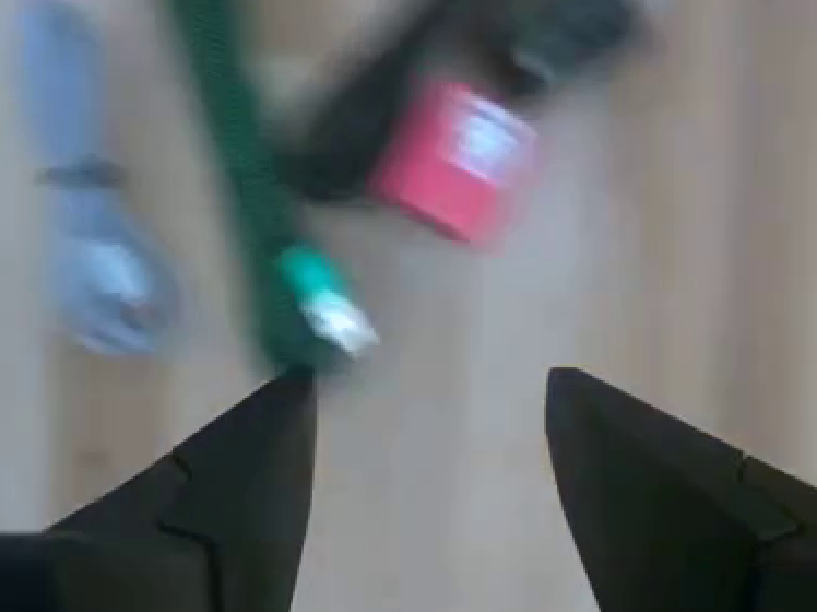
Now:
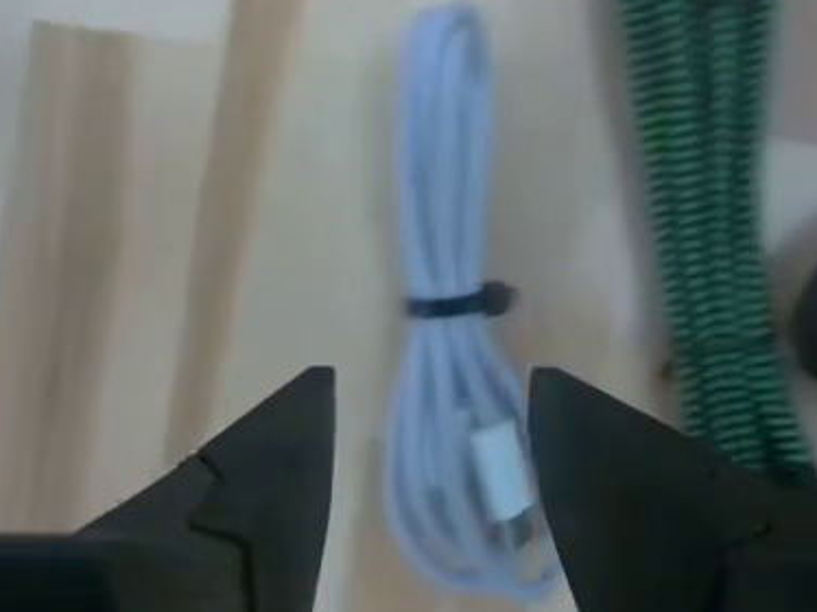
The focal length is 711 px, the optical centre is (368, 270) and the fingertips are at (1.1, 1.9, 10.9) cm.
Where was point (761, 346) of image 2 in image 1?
[264, 174]
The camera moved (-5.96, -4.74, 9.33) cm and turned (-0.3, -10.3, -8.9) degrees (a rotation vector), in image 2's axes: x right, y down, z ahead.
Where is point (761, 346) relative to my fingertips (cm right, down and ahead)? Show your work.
Match in image 1: (264, 174)
Lens distortion: small
Corrected for the turn = (264, 174) rotated by (0.3, 10.3, 8.9) degrees = (408, 166)
Shift in x = 408 - 761 = -353 px
Pixels from centre = 408 - 368 = 40 px
Depth = (focal length · move right - pixels from centre · move ahead) / shift = (711 · (-5.96) - 40 · 9.33) / (-353) = (-4237.56 - 373.2) / (-353) = -4610.76 / (-353) = 13.1 cm
Right of the camera = (x - centre x) · depth / focal length = (761 - 368) · 13.1 / 711 = 7.2 cm
Down from the camera = (y - centre y) · depth / focal length = (346 - 270) · 13.1 / 711 = 1.4 cm
Offset = (right, down, depth) - fingertips = (7.2, 1.4, 13.1) - (1.1, 1.9, 10.9) = (6.1, -0.5, 2.2) cm
Between the fingers? no
